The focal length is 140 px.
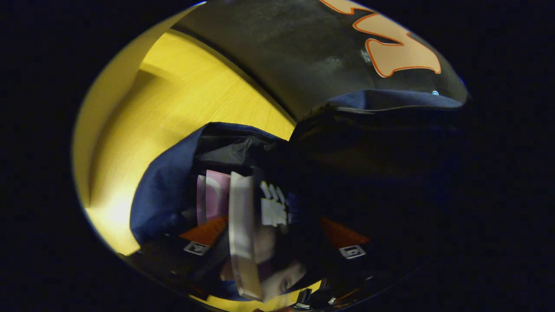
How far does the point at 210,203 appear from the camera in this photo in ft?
0.353

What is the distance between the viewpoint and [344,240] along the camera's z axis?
71mm

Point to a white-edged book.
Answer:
(243, 234)

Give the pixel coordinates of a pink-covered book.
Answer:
(212, 195)

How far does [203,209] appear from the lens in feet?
0.351

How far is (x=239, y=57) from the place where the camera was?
284mm

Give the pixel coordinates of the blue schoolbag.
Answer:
(160,195)
